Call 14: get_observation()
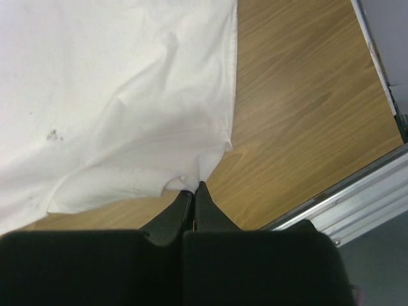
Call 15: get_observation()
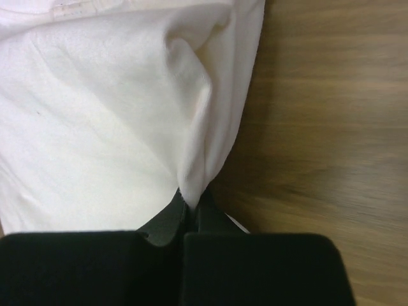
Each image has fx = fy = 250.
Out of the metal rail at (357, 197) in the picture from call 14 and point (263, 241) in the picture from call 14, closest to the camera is point (263, 241) in the picture from call 14.
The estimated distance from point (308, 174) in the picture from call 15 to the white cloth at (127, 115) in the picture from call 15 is eleven centimetres.
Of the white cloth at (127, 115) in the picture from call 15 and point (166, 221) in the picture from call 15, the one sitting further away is the white cloth at (127, 115) in the picture from call 15.
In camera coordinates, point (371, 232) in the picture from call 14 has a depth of thirty-nine centimetres.
